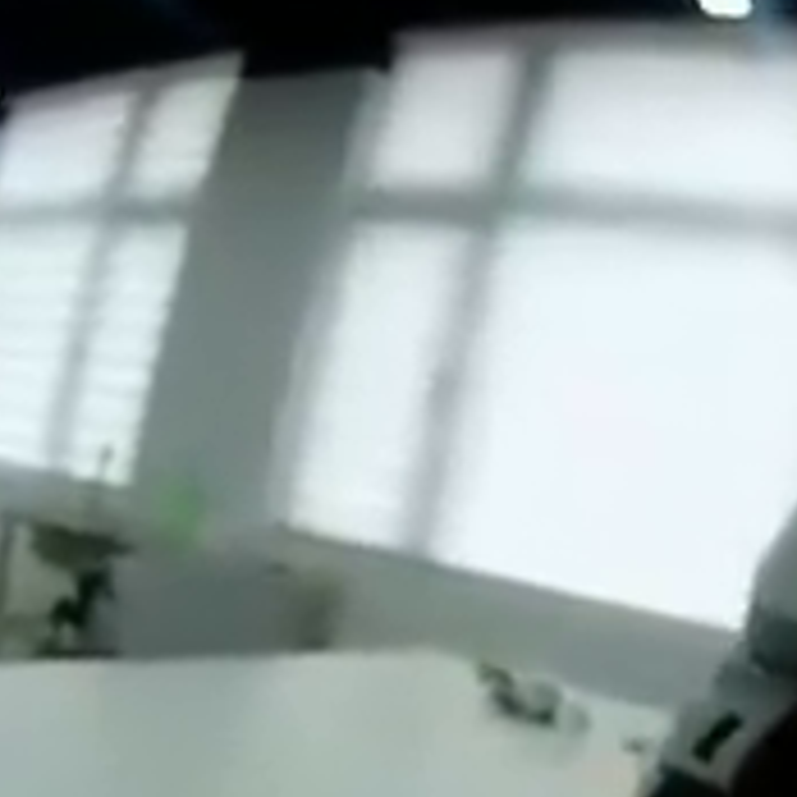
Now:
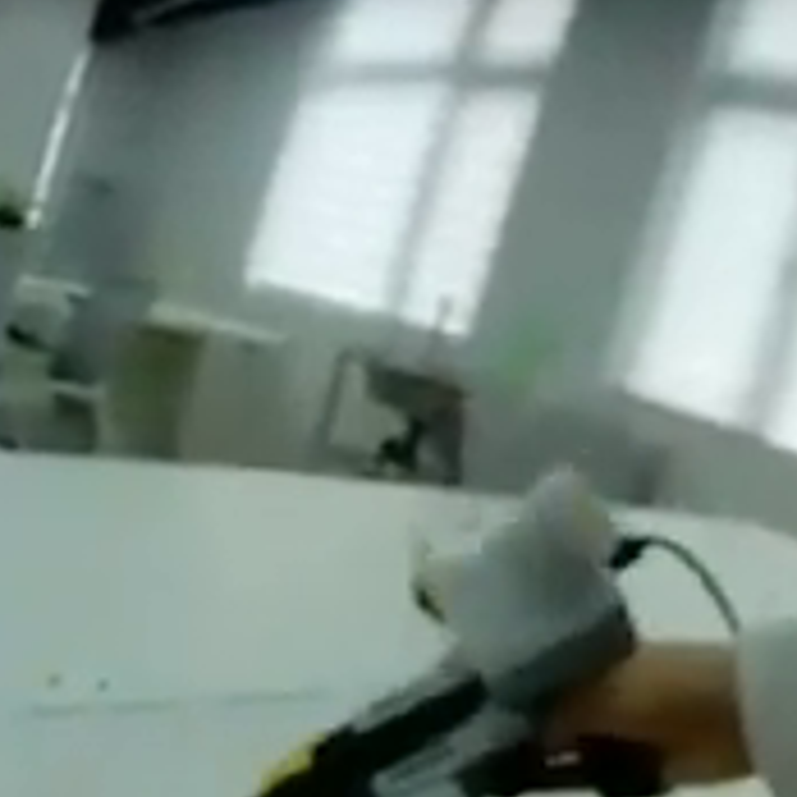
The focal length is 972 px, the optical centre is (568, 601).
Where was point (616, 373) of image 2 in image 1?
[276, 509]
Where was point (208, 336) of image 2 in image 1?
out of view
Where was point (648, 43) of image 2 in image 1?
[292, 164]
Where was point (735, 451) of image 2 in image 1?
[401, 577]
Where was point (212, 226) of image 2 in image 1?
out of view
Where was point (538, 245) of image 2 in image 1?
[191, 383]
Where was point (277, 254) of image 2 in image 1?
out of view
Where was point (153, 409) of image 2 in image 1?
out of view
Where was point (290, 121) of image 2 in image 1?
out of view
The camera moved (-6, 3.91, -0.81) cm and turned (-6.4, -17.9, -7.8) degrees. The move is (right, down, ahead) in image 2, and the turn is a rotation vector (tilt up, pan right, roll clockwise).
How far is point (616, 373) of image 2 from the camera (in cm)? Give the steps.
Match in image 1: (276, 509)
Lens distortion: too large to triangulate
Depth ≈ 307.1 cm
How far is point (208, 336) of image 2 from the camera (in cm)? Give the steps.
Match in image 1: out of view, so can't triangulate
Depth ≈ 313.8 cm
